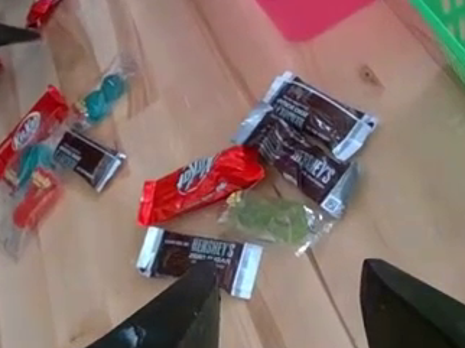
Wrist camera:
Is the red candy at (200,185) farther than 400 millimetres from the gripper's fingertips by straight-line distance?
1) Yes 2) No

2

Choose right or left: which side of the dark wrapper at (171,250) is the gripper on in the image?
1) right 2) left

1

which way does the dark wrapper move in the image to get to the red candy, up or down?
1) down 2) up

2

